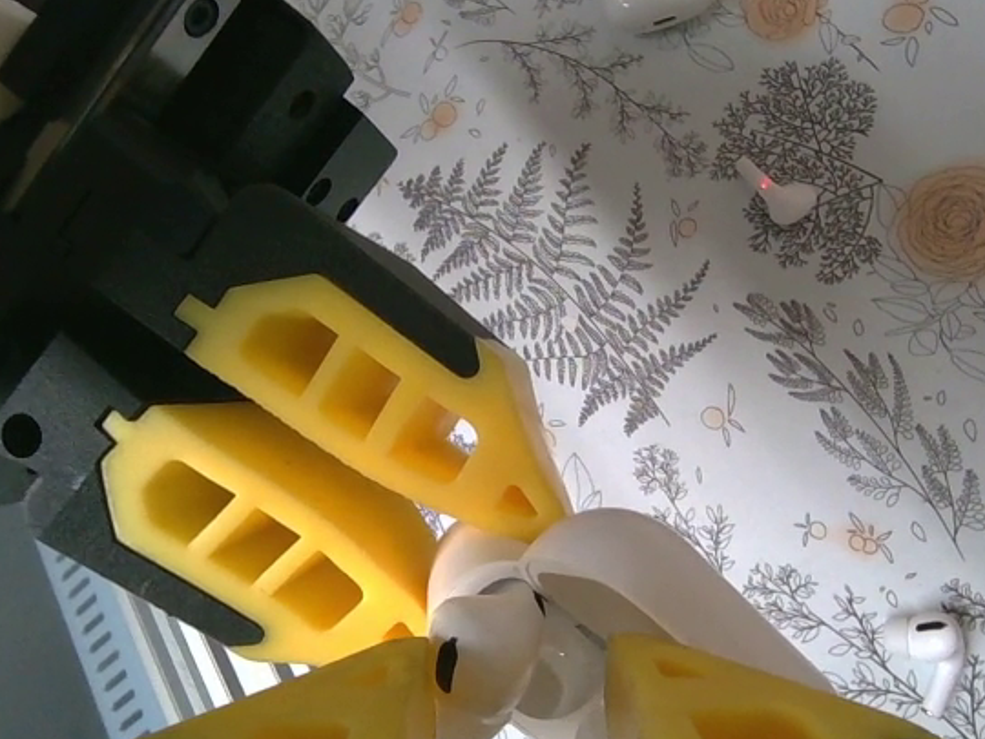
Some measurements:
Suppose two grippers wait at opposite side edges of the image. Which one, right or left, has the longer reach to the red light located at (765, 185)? left
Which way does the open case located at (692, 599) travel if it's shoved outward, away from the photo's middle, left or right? right
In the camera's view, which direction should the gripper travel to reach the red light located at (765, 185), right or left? right
